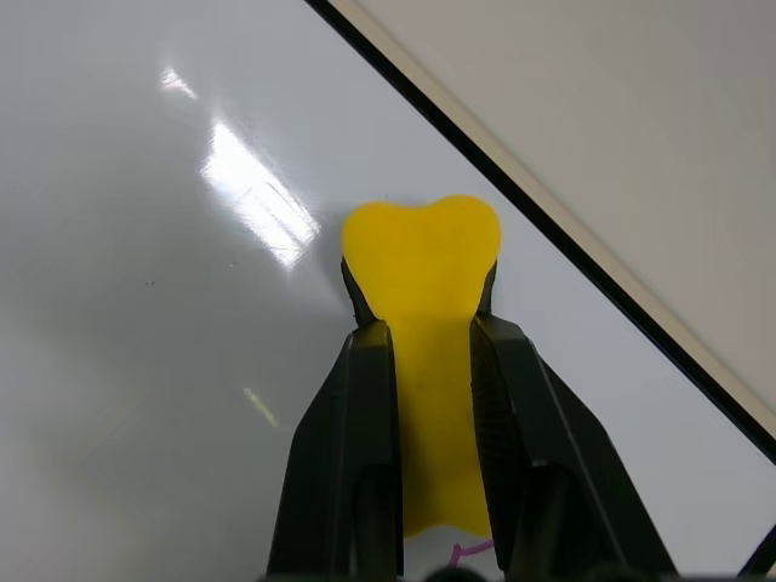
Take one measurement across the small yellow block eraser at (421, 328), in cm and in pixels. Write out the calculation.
Physical size ≈ 6.4 cm
Endpoints: (421, 206), (421, 530)
Size in the image = 530 - 206 = 324 px
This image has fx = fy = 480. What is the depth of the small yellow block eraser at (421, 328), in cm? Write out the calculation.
Depth = focal length × physical size / size in the image = 480 × 6.4 / 324 = 9.5 cm
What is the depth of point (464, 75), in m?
0.12
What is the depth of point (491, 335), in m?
0.08
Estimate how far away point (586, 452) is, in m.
0.06
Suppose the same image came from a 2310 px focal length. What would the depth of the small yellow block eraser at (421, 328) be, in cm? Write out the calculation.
Depth = focal length × physical size / size in the image = 2310 × 6.4 / 324 = 45.6 cm
